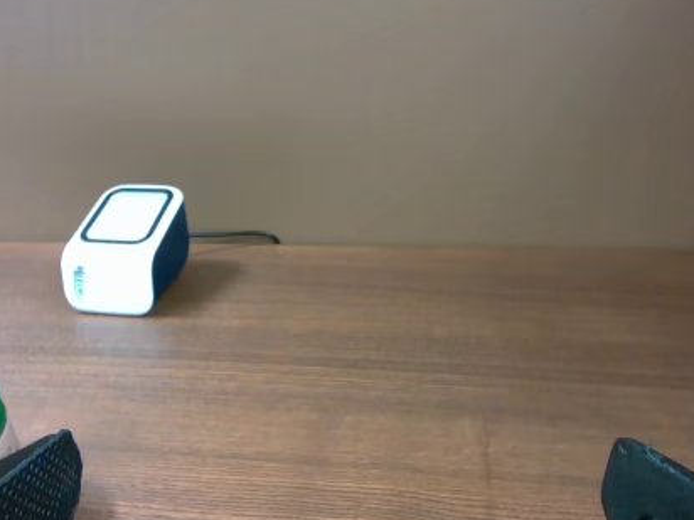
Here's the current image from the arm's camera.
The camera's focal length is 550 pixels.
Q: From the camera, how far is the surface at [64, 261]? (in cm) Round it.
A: Somewhere near 49 centimeters.
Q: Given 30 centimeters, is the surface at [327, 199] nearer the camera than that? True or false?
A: false
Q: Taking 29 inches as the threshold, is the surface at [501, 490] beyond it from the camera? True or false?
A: false
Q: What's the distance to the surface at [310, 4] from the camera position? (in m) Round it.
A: Somewhere near 0.52 meters.
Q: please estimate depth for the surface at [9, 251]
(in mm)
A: It's 639 millimeters away.
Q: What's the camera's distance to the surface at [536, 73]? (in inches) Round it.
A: Looks like 21 inches.
